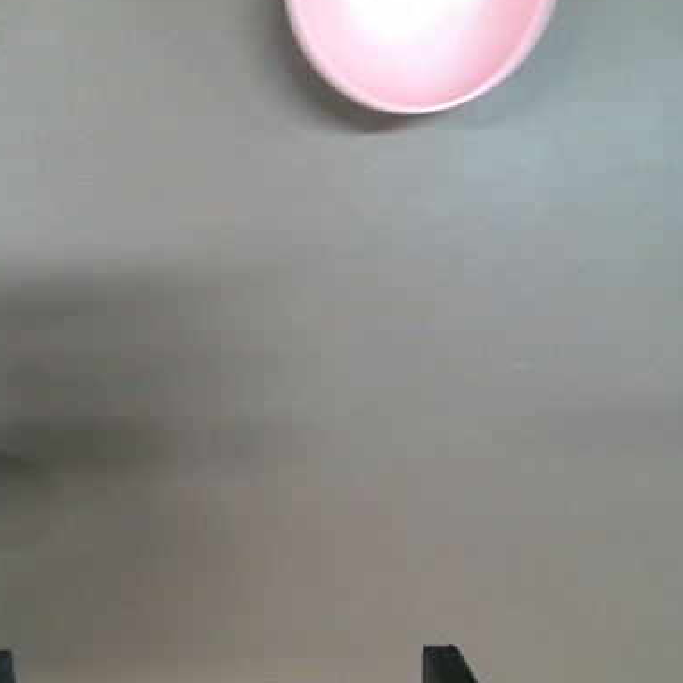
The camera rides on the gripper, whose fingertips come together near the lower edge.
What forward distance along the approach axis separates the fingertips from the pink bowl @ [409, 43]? Around 25.4 cm forward.
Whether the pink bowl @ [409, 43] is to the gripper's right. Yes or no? Yes
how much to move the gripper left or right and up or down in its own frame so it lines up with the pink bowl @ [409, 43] Move the gripper 9.3 cm right and 23.7 cm up.
